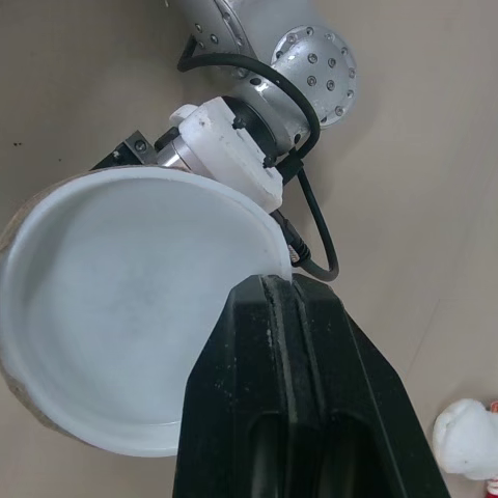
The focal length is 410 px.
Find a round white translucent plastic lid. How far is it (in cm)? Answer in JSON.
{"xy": [119, 270], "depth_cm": 10.3}
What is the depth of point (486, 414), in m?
0.359
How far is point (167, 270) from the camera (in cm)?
10.6
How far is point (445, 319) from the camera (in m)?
0.355
